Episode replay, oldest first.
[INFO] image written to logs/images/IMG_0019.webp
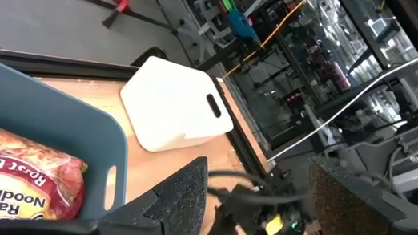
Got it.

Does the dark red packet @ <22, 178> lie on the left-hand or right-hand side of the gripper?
Left.
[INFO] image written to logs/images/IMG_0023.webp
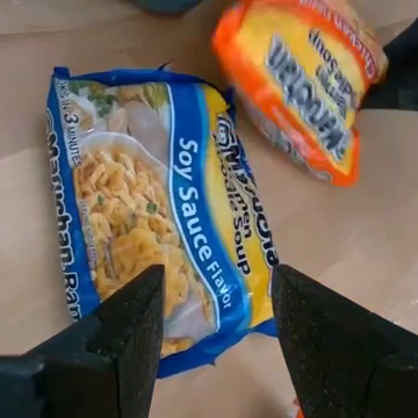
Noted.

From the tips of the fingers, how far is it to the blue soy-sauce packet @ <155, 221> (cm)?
5.0 cm.
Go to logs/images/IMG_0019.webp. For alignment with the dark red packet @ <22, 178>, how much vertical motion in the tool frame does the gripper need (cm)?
5.9 cm down.
